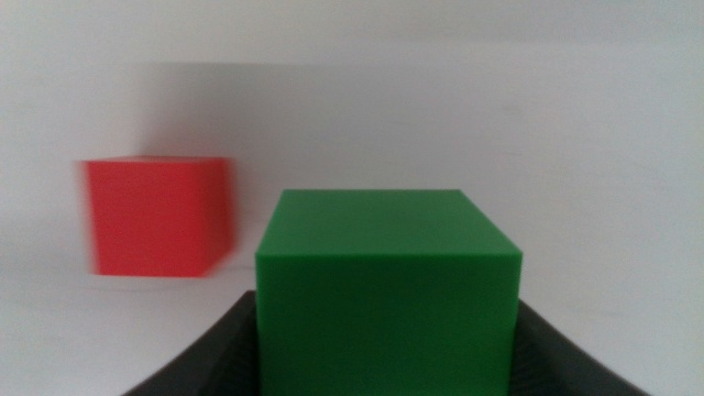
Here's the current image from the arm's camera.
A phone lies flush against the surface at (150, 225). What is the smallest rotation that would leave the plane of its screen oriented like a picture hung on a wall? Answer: 85°
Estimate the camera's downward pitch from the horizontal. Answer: 82°
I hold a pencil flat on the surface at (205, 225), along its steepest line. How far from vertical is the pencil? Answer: 3°
